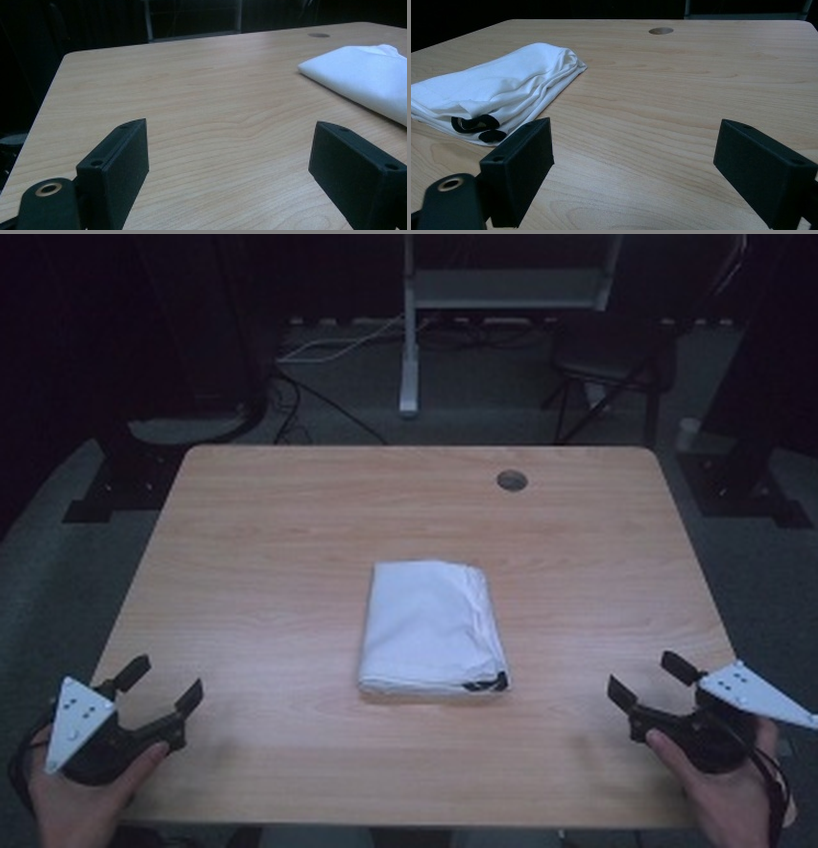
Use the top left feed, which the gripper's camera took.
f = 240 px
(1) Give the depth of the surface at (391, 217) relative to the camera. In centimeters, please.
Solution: 6.7 cm
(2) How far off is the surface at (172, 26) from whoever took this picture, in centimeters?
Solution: 195.7 cm
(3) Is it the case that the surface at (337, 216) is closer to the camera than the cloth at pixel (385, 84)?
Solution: yes
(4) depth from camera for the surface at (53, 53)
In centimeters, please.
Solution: 127.2 cm
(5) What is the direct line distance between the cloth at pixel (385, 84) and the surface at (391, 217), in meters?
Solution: 0.240 m
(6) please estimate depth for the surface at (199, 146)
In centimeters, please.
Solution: 21.2 cm
